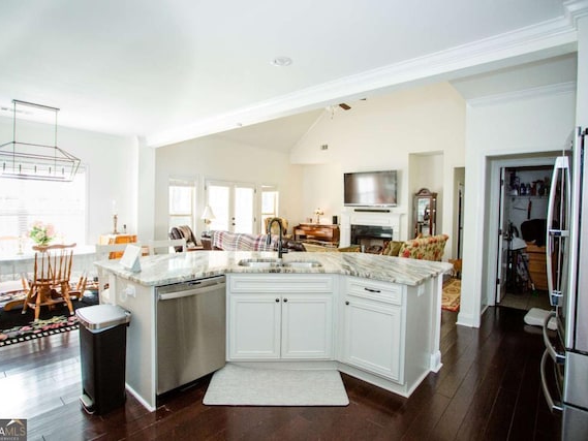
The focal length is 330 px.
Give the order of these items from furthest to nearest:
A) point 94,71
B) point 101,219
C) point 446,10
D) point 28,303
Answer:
point 101,219 > point 28,303 > point 94,71 > point 446,10

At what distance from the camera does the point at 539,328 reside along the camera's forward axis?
386 centimetres

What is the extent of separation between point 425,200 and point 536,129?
4300 millimetres

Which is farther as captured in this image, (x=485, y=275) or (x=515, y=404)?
(x=485, y=275)

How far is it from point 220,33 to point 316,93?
1.33m

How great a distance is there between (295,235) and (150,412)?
7793 millimetres

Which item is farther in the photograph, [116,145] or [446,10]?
[116,145]

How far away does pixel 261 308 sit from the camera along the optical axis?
8.61ft

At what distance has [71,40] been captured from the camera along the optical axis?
263cm

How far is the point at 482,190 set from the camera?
12.9 ft

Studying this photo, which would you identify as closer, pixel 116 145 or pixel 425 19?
pixel 425 19

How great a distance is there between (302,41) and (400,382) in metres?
2.65

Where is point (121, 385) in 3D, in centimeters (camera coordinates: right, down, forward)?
(-118, 113, 227)

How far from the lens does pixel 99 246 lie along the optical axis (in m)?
3.38

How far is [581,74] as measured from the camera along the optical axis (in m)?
2.00

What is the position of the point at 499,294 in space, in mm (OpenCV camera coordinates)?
(2996, 1084, 4872)

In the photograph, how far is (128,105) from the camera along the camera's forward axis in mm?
4342

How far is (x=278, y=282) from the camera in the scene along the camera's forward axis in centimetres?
262

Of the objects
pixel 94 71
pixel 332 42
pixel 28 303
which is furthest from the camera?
pixel 28 303

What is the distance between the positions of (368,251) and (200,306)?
623 centimetres

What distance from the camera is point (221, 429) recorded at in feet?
6.70

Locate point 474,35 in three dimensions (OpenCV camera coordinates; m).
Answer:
(1.29, -1.32, 2.39)

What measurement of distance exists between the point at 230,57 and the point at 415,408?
310 centimetres
